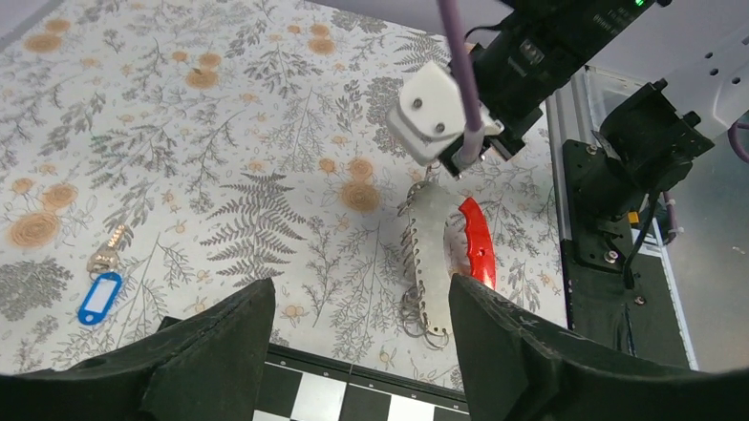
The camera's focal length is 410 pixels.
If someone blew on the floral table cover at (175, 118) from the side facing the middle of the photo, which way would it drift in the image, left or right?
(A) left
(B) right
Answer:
A
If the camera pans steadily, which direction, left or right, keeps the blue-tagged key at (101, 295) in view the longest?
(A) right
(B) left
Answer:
B
